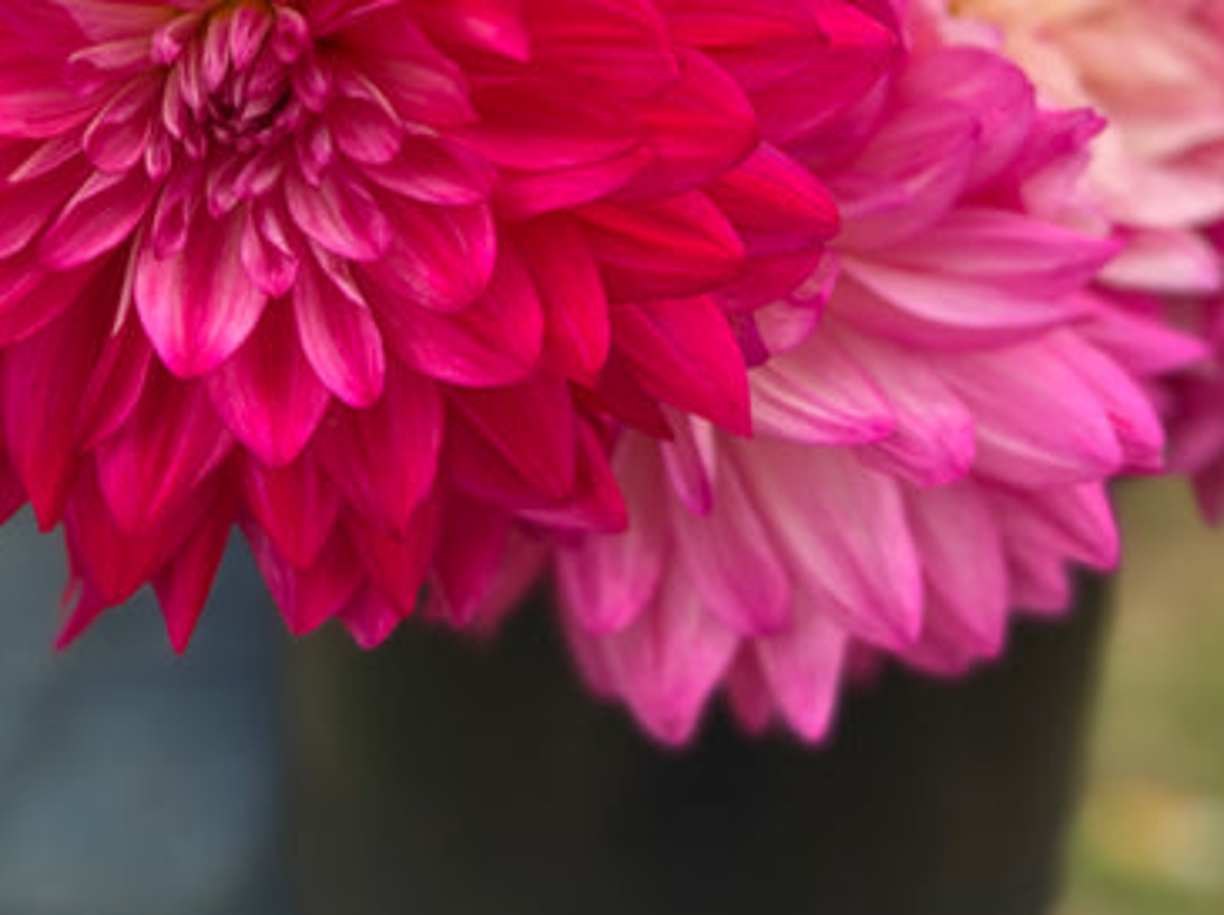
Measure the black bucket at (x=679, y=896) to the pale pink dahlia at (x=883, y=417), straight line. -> 271 mm.
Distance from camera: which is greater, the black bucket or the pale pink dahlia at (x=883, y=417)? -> The black bucket.
